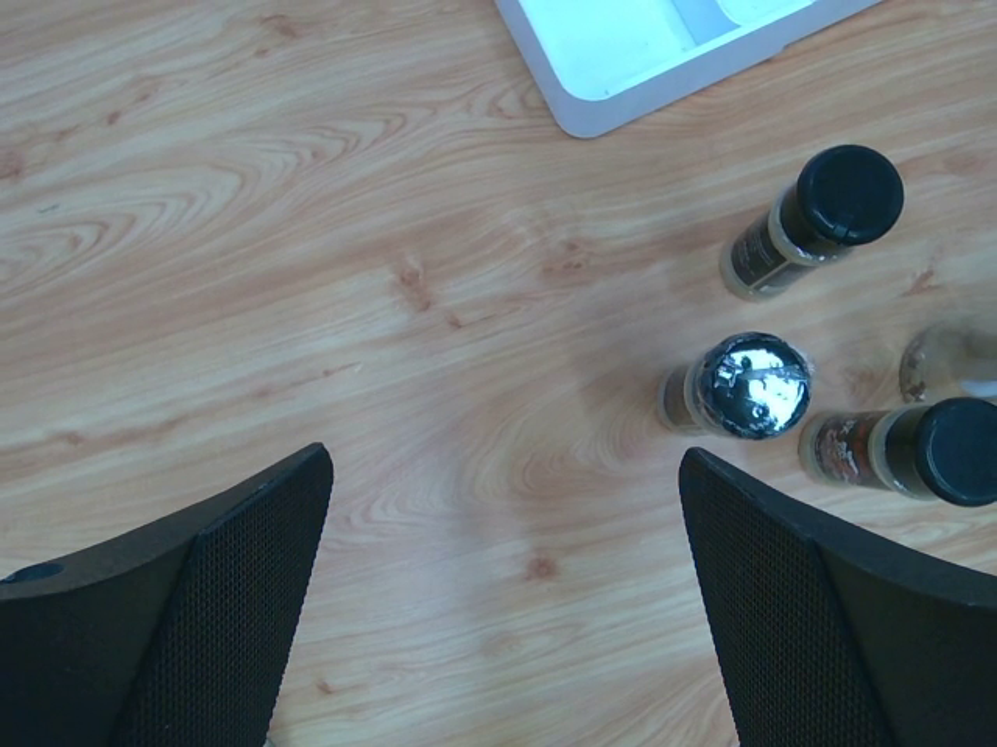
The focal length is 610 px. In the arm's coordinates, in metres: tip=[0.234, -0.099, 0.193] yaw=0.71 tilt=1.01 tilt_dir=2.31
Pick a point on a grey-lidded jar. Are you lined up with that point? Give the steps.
Grey-lidded jar: at (745, 389)
Going straight down, the gripper lands at: (522, 464)
Error right in the picture ~ 0.085 m
Error up in the picture ~ 0.028 m
Picture right, in the arm's axes = (cos(yaw), sin(yaw)) = (cos(0.71), sin(0.71)) = (0.758, 0.652)
Picture up, in the arm's axes = (-sin(yaw), cos(yaw)) = (-0.652, 0.758)
Move = error right * picture right + error up * picture up = 0.085 * (0.758, 0.652) + 0.028 * (-0.652, 0.758) = (0.046, 0.077) m
New position = tip + move = (0.234, -0.099) + (0.046, 0.077) = (0.280, -0.022) m
Length of the move = sqrt(0.046**2 + 0.077**2) = 0.090 m
Lined up (within 0.02 m)? 0.090 >= 0.02, so no
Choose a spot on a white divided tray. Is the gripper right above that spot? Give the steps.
White divided tray: at (611, 61)
Going straight down, the gripper lands at: (522, 464)
Error right in the picture ~ 0.051 m
Error up in the picture ~ 0.232 m
Picture right, in the arm's axes = (cos(yaw), sin(yaw)) = (cos(0.71), sin(0.71)) = (0.758, 0.652)
Picture up, in the arm's axes = (-sin(yaw), cos(yaw)) = (-0.652, 0.758)
Move = error right * picture right + error up * picture up = 0.051 * (0.758, 0.652) + 0.232 * (-0.652, 0.758) = (-0.113, 0.209) m
New position = tip + move = (0.234, -0.099) + (-0.113, 0.209) = (0.121, 0.110) m
Length of the move = sqrt((-0.113)**2 + 0.209**2) = 0.238 m
Lined up (within 0.02 m)? 0.238 >= 0.02, so no
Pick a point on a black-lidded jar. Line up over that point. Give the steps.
Black-lidded jar: at (843, 203)
Going straight down, the gripper lands at: (522, 464)
Error right in the picture ~ 0.126 m
Error up in the picture ~ 0.101 m
Picture right, in the arm's axes = (cos(yaw), sin(yaw)) = (cos(0.71), sin(0.71)) = (0.758, 0.652)
Picture up, in the arm's axes = (-sin(yaw), cos(yaw)) = (-0.652, 0.758)
Move = error right * picture right + error up * picture up = 0.126 * (0.758, 0.652) + 0.101 * (-0.652, 0.758) = (0.030, 0.159) m
New position = tip + move = (0.234, -0.099) + (0.030, 0.159) = (0.264, 0.060) m
Length of the move = sqrt(0.030**2 + 0.159**2) = 0.162 m
Lined up to begin with (within 0.02 m)? 0.162 >= 0.02, so no
